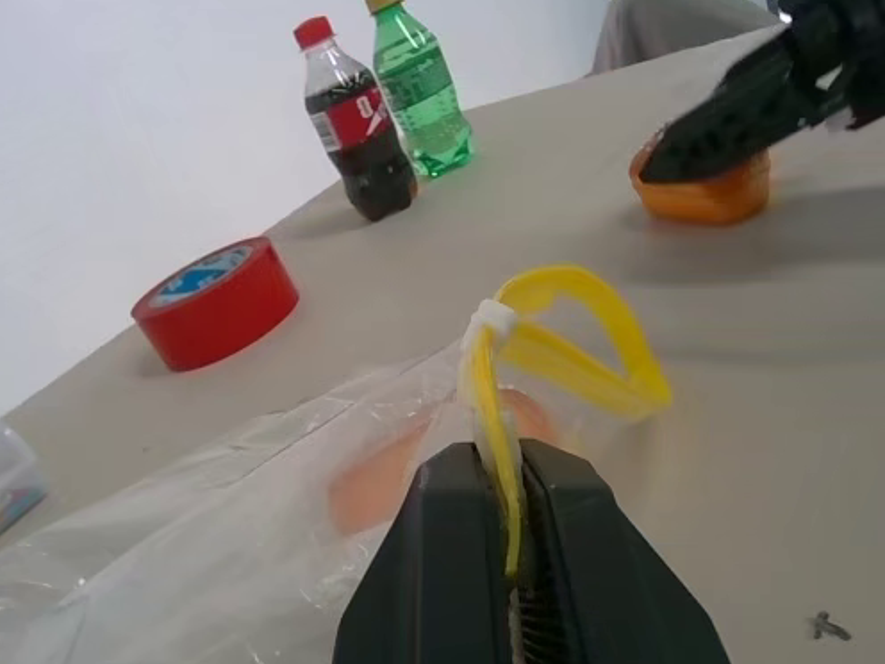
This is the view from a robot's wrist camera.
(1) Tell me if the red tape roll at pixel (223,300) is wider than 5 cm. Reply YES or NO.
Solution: YES.
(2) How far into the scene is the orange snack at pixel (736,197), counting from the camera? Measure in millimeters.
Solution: Around 323 mm.
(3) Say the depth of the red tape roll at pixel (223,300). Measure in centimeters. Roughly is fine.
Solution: Around 47 cm.
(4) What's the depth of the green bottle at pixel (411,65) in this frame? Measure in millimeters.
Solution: Around 571 mm.
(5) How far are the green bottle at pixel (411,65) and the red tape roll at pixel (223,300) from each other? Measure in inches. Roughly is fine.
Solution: Around 10 in.
